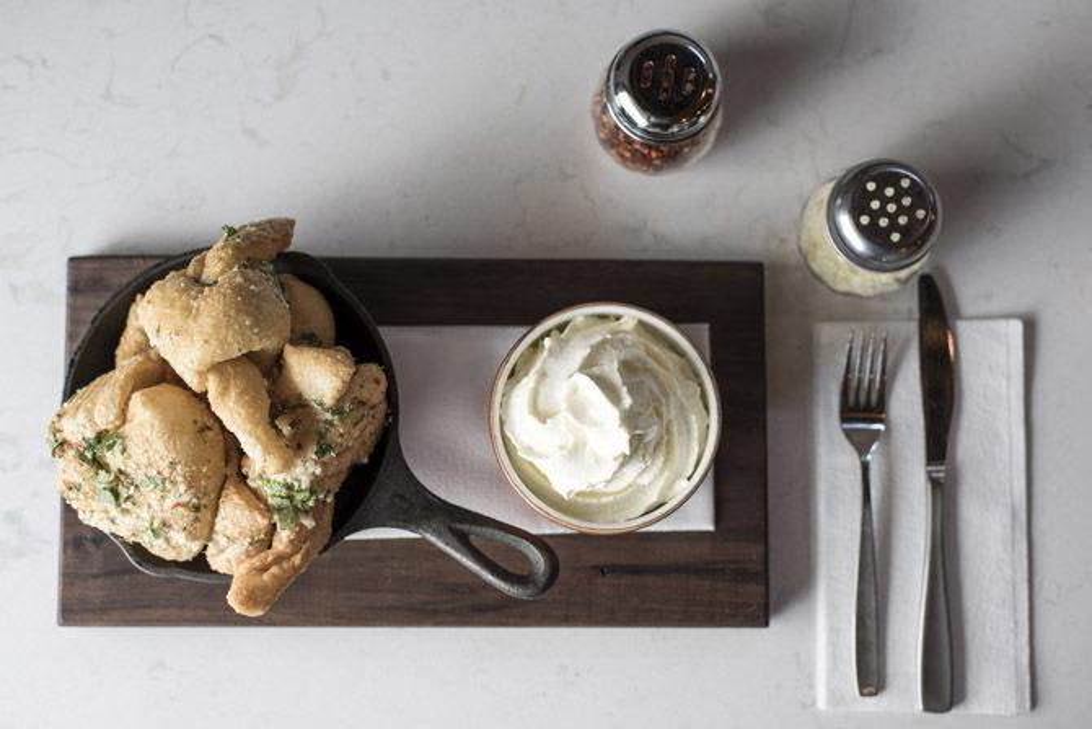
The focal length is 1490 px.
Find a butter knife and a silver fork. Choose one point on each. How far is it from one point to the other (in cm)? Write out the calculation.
Butter knife: at (937, 486), depth ≈ 78.7 cm
Silver fork: at (866, 439), depth ≈ 78.8 cm
Offset across the image ≈ 4.5 cm
Depth offset = 78.8 − 78.7 = 0.1 cm
Distance = √(offset across the image² + depth offset²) = √(4.5² + 0.1²) = 4.5 cm
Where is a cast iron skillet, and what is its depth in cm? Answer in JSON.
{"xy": [367, 481], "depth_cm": 70.6}
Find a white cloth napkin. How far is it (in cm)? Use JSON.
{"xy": [903, 522], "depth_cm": 79.4}
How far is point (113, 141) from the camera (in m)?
0.808
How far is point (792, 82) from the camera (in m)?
0.817
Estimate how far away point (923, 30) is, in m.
0.820
